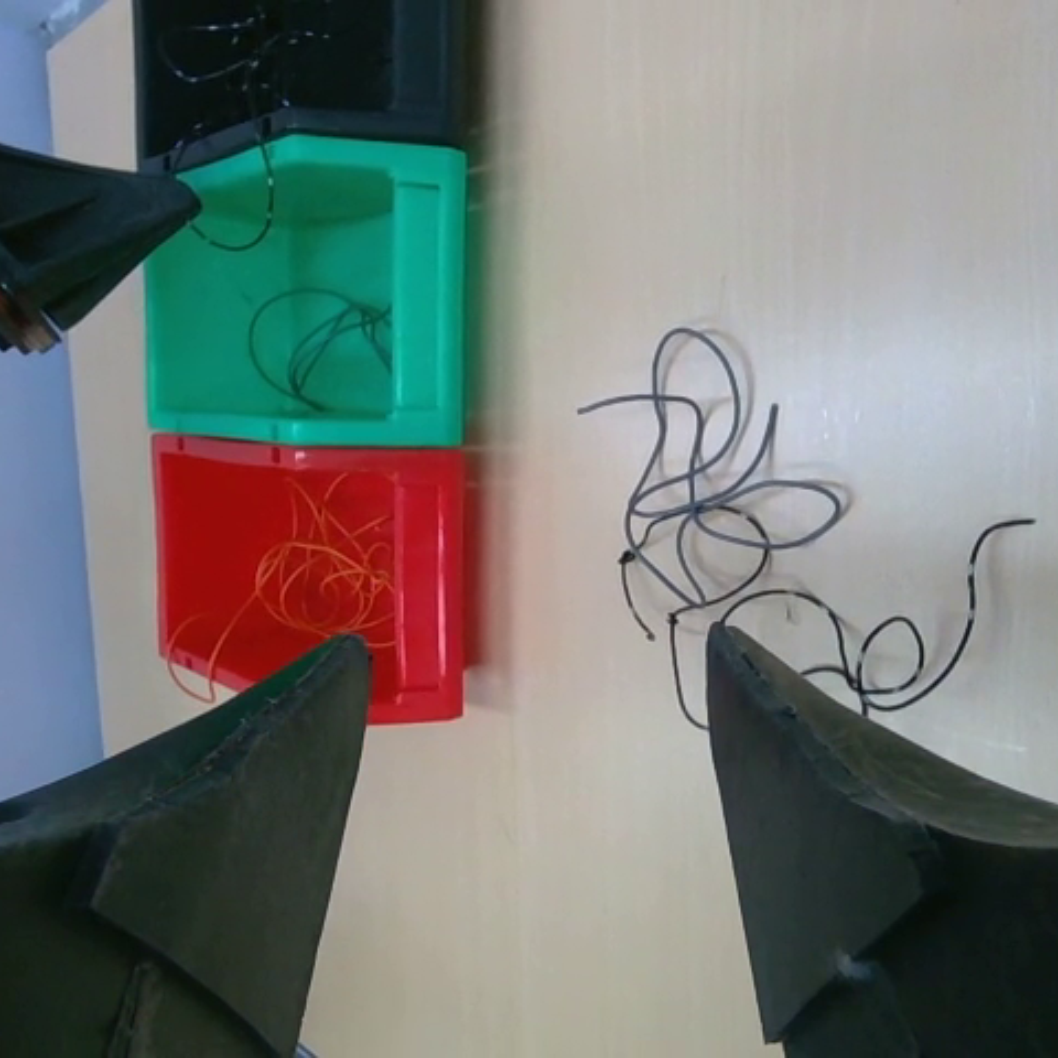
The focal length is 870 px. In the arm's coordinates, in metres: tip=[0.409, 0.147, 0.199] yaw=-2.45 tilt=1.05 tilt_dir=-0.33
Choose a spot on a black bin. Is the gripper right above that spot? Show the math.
Black bin: at (236, 76)
Spot straight below the gripper: (914, 577)
Offset right in the picture ≈ -0.309 m
Offset up in the picture ≈ 0.238 m
Picture right, in the arm's axes = (cos(yaw), sin(yaw)) = (cos(-2.45), sin(-2.45)) = (-0.770, -0.638)
Picture up, in the arm's axes = (-sin(yaw), cos(yaw)) = (0.638, -0.770)
Move = offset right × picture right + offset up × picture up = -0.309 × (-0.770, -0.638) + 0.238 × (0.638, -0.770) = (0.390, 0.014) m
Goal = tip + move = (0.409, 0.147) + (0.390, 0.014) = (0.799, 0.161) m
Length of the move = √(0.390² + 0.014²) = 0.390 m
Lined up (within 0.02 m)? 0.390 ≥ 0.02, so no
